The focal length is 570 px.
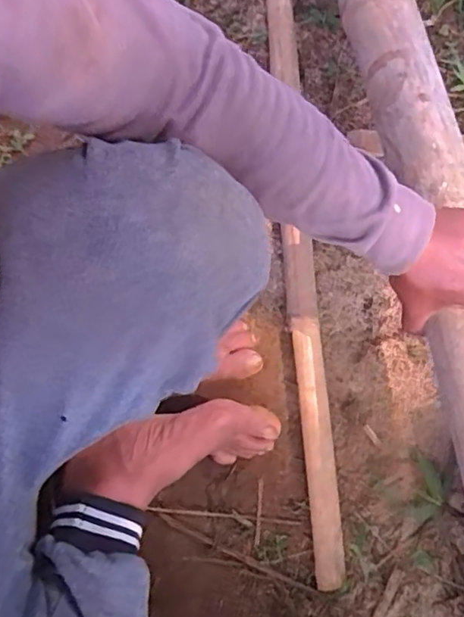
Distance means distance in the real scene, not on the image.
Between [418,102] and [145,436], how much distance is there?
433mm

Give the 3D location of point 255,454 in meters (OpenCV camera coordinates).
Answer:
(0.030, 0.167, 0.658)

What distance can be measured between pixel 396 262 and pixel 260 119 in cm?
16.1

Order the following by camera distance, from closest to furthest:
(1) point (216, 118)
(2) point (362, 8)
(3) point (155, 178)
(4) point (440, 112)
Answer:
(3) point (155, 178) < (1) point (216, 118) < (4) point (440, 112) < (2) point (362, 8)

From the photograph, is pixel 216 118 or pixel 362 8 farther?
pixel 362 8

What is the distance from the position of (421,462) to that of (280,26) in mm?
608

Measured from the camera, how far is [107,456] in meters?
0.579

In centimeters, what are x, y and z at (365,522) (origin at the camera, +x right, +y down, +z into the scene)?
(14.9, 23.6, 61.7)

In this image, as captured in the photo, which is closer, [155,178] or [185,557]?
[155,178]

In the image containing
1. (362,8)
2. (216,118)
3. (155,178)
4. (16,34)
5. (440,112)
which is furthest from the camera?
(362,8)

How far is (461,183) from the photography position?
516 millimetres

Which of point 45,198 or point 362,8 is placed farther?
point 362,8

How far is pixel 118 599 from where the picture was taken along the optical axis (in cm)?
50.7

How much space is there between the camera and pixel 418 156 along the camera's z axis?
1.752ft

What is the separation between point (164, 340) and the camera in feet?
1.056

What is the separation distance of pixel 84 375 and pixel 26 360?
0.118ft

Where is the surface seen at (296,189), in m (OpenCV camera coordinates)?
(0.048, -0.086, 0.406)

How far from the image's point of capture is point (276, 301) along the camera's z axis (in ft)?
2.290

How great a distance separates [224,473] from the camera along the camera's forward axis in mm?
660

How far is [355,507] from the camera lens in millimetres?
625

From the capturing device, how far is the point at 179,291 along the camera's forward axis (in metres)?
0.295

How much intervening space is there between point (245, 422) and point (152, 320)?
1.035 feet

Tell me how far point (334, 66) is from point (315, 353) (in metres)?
0.407
